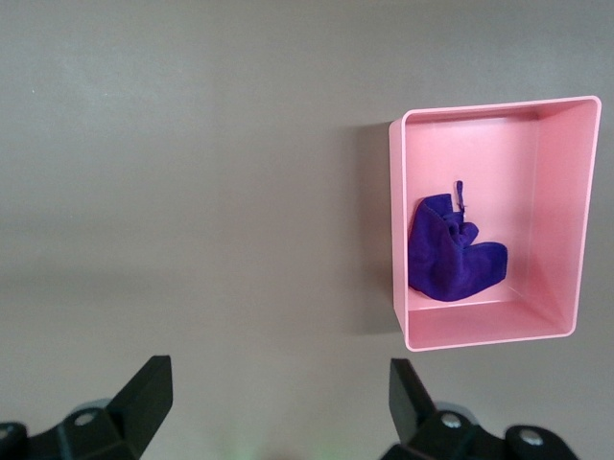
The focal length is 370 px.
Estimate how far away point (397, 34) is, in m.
0.508
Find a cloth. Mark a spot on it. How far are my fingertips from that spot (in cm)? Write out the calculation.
Where the fingertips would meet: pixel (285, 366), depth ≈ 16.4 cm
Cloth: pixel (446, 260), depth ≈ 55.2 cm
Forward = object depth - fingertip depth = 55.2 - 16.4 = 38.8 cm
Right of the fingertips ≈ 21.5 cm
Down from the fingertips ≈ -1.7 cm
Total distance = √(forward² + right² + down²) = √(38.8² + 21.5² + (-1.7)²) = 44.4 cm
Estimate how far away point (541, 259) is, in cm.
57.4
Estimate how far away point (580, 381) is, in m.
0.659
